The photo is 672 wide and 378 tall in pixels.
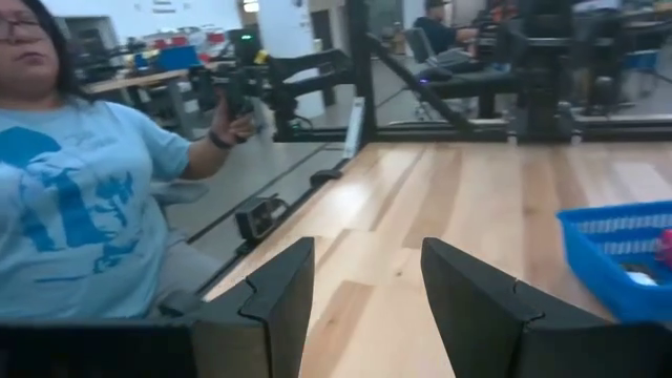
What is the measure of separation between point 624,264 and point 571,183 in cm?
19.7

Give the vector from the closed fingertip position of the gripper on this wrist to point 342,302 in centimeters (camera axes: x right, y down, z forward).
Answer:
(-0.4, 9.5, 23.8)

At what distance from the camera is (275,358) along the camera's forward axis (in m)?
0.07

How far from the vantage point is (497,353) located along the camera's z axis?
66mm

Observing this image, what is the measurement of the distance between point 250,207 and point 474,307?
0.41 meters

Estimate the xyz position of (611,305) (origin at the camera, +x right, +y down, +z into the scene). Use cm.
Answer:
(22.4, 9.2, 27.5)

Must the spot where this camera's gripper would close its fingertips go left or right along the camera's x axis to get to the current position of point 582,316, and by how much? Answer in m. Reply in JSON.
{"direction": "right", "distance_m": 0.033}

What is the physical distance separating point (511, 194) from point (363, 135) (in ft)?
1.28

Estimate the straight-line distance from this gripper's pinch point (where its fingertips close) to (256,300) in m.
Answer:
0.05

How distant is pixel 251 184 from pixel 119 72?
5.321 ft

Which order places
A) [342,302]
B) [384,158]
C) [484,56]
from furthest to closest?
[384,158], [484,56], [342,302]

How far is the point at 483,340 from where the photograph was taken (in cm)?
7.1

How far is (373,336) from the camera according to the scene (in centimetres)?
30.4

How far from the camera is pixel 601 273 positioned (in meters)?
0.28

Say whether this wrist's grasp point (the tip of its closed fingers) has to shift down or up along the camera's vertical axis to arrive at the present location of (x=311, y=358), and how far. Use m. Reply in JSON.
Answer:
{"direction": "down", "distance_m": 0.125}

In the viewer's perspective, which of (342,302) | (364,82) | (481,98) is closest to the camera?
(342,302)

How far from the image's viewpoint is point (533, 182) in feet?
1.71

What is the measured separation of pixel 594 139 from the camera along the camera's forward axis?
2.081 feet

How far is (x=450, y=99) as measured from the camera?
1.11 meters

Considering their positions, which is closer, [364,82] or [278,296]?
[278,296]

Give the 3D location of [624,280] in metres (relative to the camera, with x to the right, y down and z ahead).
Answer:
(0.207, 0.064, 0.243)

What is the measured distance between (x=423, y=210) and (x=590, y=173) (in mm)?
271

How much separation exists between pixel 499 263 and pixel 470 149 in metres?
0.37

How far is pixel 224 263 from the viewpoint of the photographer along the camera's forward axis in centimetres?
44.0

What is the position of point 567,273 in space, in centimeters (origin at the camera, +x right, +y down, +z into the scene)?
(23.1, 8.2, 33.8)

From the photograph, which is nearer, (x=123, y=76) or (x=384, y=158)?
(x=384, y=158)

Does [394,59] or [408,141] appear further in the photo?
[408,141]
